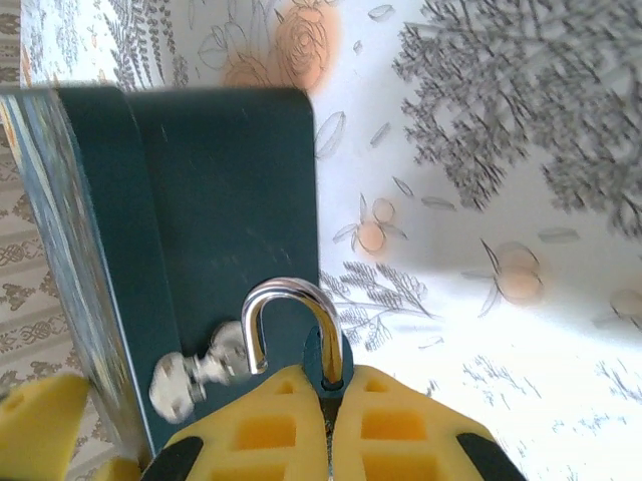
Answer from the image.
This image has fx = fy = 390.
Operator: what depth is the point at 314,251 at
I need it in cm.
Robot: 15 cm.
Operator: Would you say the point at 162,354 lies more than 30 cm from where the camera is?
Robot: No.
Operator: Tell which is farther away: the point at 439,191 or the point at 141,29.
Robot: The point at 141,29.
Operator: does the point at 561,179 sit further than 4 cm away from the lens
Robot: Yes.
